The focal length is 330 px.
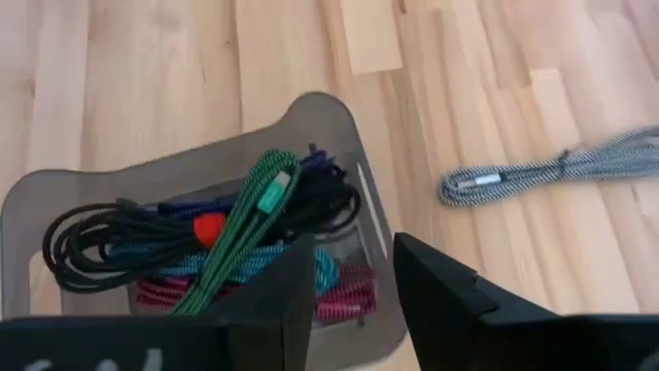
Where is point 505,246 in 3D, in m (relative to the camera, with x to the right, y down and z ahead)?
(0.126, 0.041, 0.234)

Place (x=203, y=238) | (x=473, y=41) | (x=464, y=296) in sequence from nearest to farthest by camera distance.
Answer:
1. (x=464, y=296)
2. (x=203, y=238)
3. (x=473, y=41)

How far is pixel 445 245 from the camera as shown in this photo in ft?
0.778

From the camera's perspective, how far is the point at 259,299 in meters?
0.063

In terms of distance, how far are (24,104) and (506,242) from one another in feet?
1.347

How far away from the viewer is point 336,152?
0.851 ft

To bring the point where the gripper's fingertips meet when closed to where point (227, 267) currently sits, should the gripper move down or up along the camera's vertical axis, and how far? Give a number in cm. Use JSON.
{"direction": "down", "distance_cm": 2.8}

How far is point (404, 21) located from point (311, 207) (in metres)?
0.187

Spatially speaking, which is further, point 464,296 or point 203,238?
point 203,238

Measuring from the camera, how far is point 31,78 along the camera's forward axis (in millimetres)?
297

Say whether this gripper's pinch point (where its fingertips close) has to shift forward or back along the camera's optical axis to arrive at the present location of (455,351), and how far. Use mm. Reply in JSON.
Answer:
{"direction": "back", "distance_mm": 41}

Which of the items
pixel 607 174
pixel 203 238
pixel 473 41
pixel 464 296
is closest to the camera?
pixel 464 296

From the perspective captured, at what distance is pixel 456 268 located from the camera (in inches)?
3.09

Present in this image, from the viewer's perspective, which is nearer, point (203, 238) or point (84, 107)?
point (203, 238)

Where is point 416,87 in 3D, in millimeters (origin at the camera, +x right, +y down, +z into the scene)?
(72, -81, 267)

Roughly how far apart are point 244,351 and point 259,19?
1.014ft

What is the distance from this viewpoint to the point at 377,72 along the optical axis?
0.895 ft

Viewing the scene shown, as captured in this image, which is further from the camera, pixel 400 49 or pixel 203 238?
pixel 400 49

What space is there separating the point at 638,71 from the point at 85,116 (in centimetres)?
44.8

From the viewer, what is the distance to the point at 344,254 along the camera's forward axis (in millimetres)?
240

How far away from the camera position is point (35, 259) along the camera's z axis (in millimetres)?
257

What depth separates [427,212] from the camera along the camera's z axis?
24.4 centimetres

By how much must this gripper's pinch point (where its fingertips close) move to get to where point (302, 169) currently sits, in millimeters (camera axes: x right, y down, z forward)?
(-26, -30, 106)

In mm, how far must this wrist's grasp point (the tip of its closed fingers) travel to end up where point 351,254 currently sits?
134

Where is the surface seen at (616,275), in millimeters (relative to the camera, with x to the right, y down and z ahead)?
(196, 59, 224)

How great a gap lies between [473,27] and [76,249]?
33.3 centimetres

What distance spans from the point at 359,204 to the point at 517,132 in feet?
0.440
